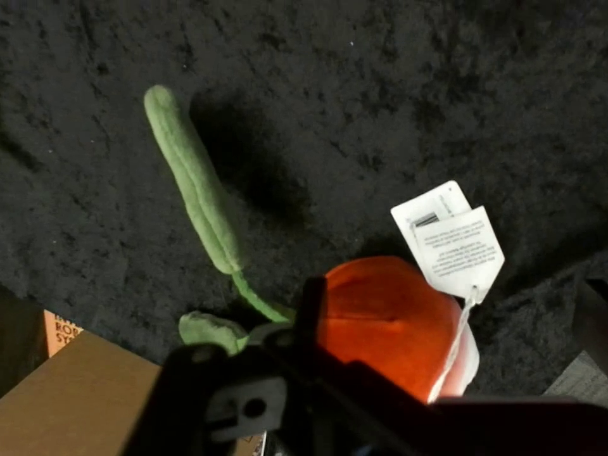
If a curtain were drawn across the photo starting from the right edge, would the white tag at pixel <460, 258> be hidden before the centre is?
yes
Where, right or left, would the white tag at pixel <460, 258> be in a top-bottom flipped copy of the picture?
right
